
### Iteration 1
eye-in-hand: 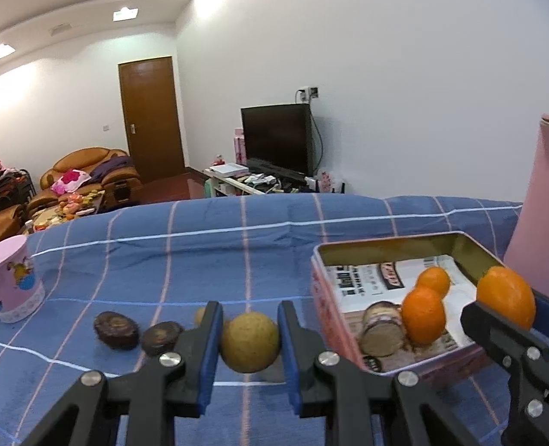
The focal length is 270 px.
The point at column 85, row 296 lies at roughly 24.2 centimetres from the camera.

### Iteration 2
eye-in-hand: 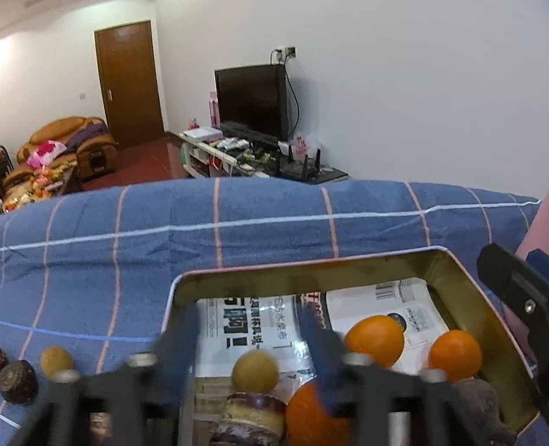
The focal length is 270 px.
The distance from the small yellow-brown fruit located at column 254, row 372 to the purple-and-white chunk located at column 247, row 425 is 3.2 centimetres.
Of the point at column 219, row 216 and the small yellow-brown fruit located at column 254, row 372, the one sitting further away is the point at column 219, row 216.
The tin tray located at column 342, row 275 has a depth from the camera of 18.0 centimetres.
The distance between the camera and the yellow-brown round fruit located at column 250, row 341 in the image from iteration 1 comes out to 9.6 centimetres.

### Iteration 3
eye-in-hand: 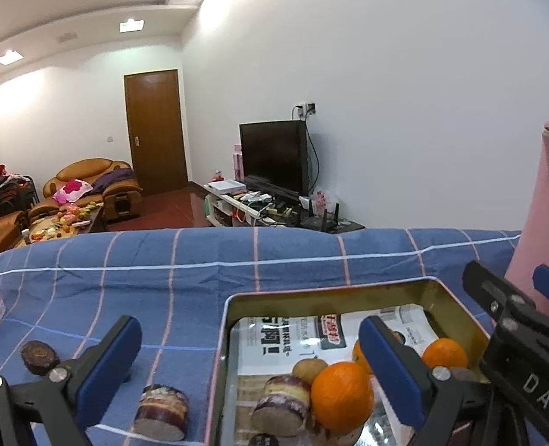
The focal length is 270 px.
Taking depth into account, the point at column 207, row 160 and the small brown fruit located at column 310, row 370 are 350.7 centimetres apart.
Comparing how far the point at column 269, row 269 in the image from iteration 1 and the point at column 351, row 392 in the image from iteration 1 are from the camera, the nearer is the point at column 351, row 392 in the image from iteration 1.

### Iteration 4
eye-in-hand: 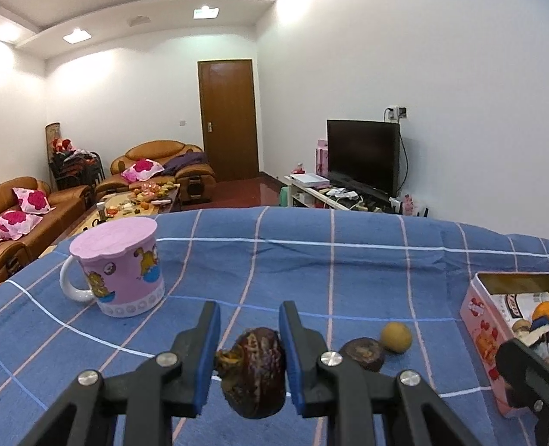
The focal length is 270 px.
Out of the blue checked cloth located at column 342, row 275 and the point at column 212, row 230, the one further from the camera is the point at column 212, row 230.
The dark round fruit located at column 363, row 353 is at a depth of 17.1 centimetres.
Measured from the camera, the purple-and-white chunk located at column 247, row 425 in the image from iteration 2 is 8.9 centimetres away.
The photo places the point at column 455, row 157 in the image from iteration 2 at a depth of 80.2 centimetres.
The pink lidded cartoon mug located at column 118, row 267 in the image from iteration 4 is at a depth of 21.5 centimetres.
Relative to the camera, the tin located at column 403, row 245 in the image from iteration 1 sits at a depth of 26.8 centimetres.
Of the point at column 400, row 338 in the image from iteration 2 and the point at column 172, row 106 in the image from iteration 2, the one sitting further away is the point at column 172, row 106 in the image from iteration 2.
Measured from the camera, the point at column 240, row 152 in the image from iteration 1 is 230.0 centimetres away.
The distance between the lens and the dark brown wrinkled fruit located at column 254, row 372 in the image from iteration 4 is 8.5 centimetres.
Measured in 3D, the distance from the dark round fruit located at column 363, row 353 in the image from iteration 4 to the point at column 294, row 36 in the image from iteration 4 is 330.6 centimetres.
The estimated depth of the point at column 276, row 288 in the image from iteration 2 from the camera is 17.7 centimetres.
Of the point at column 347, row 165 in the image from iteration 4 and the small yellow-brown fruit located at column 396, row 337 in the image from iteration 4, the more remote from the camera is the point at column 347, row 165 in the image from iteration 4.
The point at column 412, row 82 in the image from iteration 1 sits 96.8 centimetres from the camera.
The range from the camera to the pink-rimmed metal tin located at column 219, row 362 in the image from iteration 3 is 14.4 centimetres.
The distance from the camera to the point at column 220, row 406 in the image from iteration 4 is 14.9 centimetres.
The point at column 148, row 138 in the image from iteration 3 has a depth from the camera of 374.5 centimetres.
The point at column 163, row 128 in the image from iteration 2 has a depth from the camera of 390.9 centimetres.
